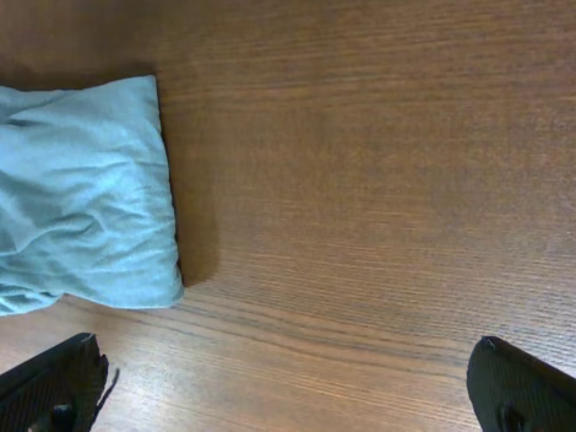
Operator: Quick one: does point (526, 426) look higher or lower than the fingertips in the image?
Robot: lower
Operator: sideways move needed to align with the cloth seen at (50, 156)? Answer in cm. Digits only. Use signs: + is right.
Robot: -17.3
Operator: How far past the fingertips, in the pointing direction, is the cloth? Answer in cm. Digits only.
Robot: 20.5
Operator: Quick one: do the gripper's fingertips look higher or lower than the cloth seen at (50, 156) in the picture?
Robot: lower
